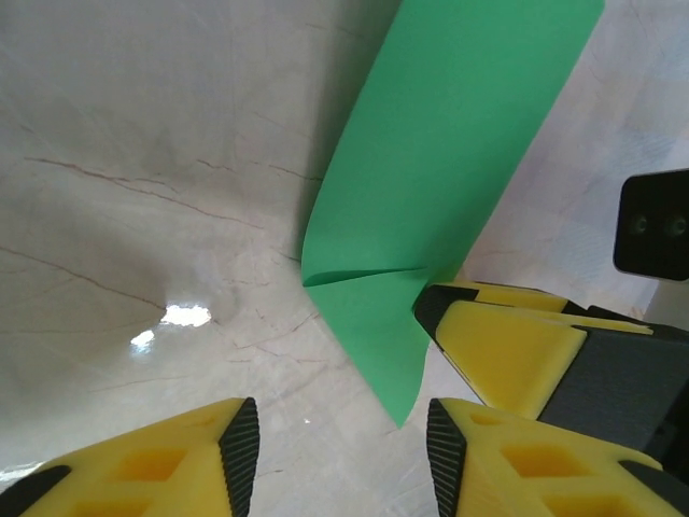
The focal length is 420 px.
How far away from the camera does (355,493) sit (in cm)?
22.2

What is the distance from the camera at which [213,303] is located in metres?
0.105

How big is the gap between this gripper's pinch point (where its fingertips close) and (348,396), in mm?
80

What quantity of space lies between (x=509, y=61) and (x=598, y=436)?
0.118m

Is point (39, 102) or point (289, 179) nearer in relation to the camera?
point (39, 102)

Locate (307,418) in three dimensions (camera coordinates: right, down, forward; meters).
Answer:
(-0.012, 0.059, 0.157)

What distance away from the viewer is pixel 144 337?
0.096 meters

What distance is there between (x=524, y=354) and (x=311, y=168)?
0.260ft

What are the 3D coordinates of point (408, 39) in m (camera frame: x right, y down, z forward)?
(0.018, -0.057, 0.108)

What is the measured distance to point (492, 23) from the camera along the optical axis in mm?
125

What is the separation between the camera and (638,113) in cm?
25.4

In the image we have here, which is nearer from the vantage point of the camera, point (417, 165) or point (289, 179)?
point (289, 179)

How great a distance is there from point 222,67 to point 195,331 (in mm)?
61

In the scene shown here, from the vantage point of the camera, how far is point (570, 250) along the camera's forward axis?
284mm

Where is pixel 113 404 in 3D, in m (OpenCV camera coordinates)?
(-0.053, 0.034, 0.098)

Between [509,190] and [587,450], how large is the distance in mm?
138

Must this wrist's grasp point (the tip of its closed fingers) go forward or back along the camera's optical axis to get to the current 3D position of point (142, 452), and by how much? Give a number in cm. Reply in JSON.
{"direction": "back", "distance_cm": 2.3}

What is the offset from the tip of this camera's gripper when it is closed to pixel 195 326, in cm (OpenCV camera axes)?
(-3.6, -1.9, 1.1)

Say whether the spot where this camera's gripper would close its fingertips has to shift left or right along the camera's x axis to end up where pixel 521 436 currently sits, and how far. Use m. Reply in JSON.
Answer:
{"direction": "right", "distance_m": 0.030}

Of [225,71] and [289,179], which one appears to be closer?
[225,71]

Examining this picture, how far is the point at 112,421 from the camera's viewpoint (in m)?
0.100

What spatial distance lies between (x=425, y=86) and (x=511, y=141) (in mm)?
61

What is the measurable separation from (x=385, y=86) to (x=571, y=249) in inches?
9.07

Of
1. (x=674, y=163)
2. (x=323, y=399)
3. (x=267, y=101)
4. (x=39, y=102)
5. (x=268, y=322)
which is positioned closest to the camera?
(x=39, y=102)

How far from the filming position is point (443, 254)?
0.547 ft

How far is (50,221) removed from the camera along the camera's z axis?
73mm

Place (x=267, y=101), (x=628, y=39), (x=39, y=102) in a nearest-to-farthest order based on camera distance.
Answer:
(x=39, y=102)
(x=267, y=101)
(x=628, y=39)
